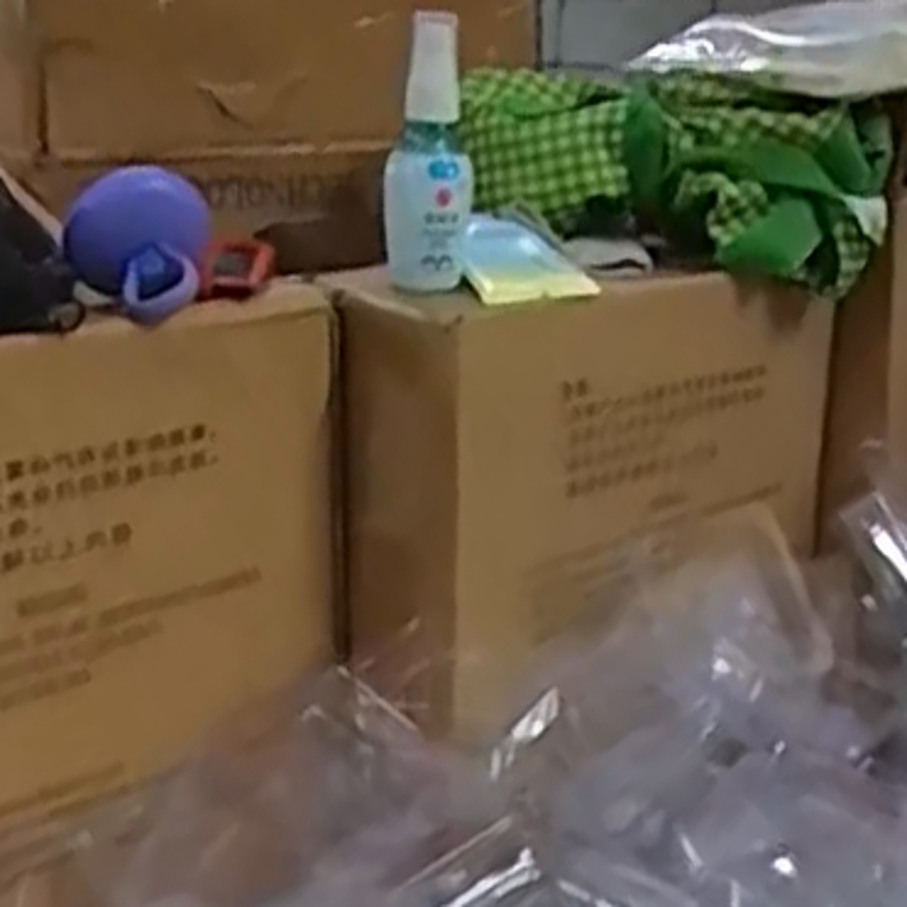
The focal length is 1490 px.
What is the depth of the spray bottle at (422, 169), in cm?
65.7
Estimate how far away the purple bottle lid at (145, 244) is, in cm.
60.3
